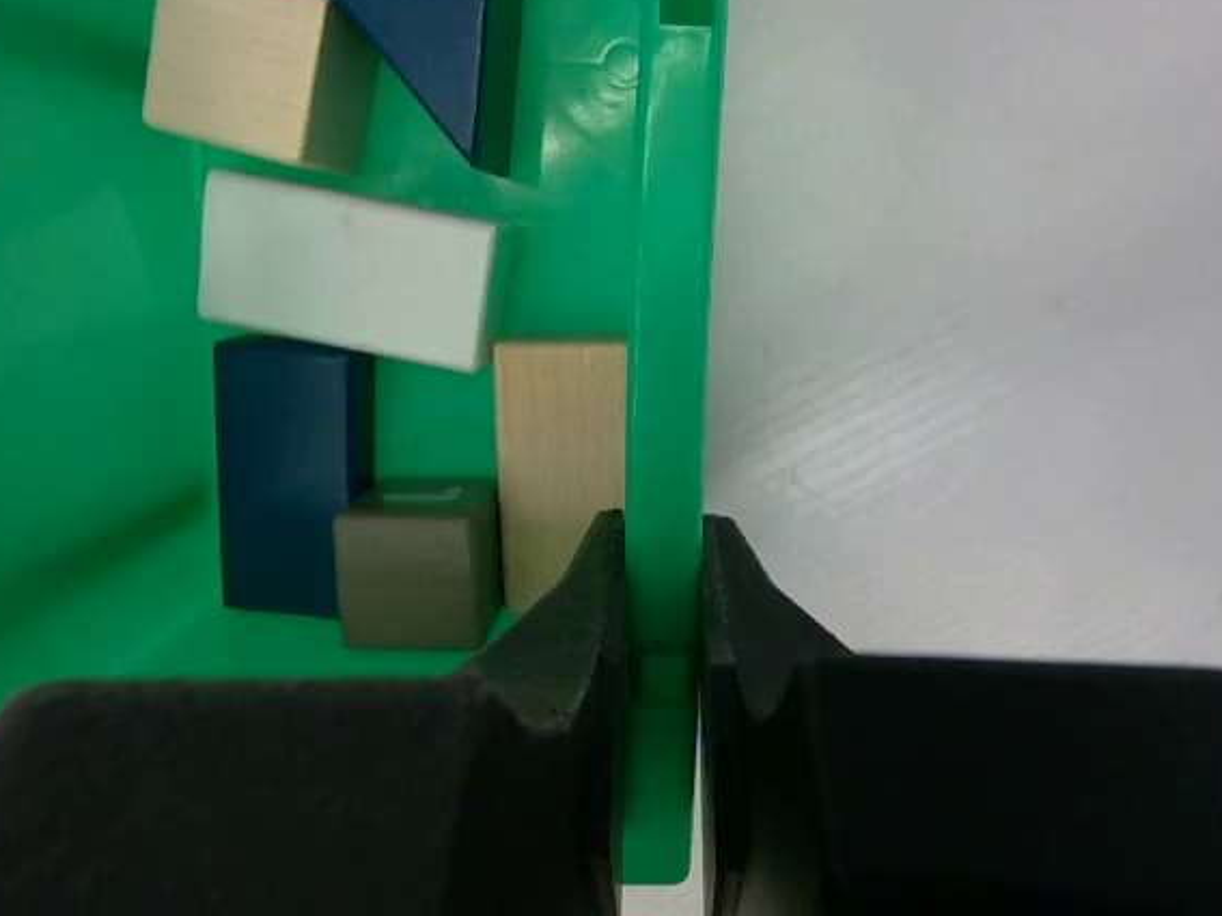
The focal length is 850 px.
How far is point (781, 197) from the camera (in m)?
0.195
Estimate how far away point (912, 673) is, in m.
0.034
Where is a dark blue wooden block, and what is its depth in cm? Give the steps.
Pixel: (294, 399)
Edge pixels: (294, 341), (294, 613)
Size in pixels = 613 - 341 = 272 px
Actual size ≈ 6.3 cm
Depth = focal length · actual size / size in pixels = 850 · 6.3 / 272 = 19.7 cm
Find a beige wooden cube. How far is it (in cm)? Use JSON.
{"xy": [264, 70], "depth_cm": 16.8}
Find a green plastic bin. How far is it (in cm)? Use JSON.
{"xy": [91, 404], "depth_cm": 17.0}
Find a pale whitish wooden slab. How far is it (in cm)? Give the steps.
Pixel: (311, 264)
Edge pixels: (202, 242), (494, 300)
Size in pixels = √((494 - 202)² + (300 - 242)²) = 298 px
Actual size ≈ 6.7 cm
Depth = focal length · actual size / size in pixels = 850 · 6.7 / 298 = 19.1 cm
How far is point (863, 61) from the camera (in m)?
0.189
